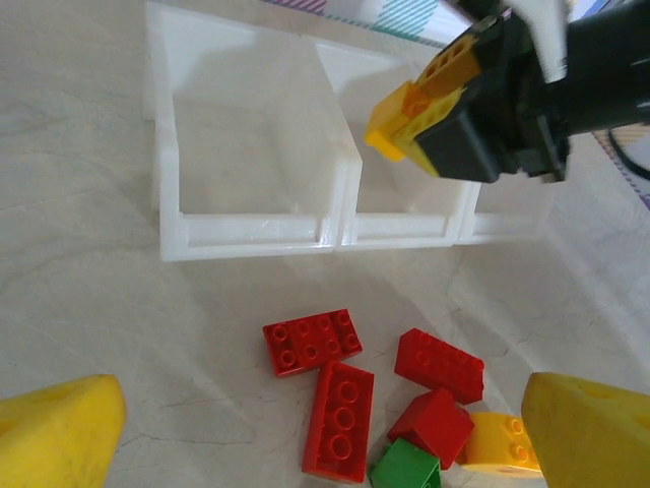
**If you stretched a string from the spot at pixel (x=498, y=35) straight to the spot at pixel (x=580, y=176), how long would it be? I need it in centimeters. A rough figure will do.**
My estimate is 47 cm.

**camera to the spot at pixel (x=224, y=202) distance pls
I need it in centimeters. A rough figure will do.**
It's 31 cm away.

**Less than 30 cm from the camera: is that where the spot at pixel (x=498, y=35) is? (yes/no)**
yes

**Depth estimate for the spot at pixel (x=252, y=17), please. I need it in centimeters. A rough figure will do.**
Its depth is about 47 cm.

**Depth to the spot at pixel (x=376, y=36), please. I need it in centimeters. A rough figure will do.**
The camera is 57 cm from the spot at pixel (x=376, y=36).

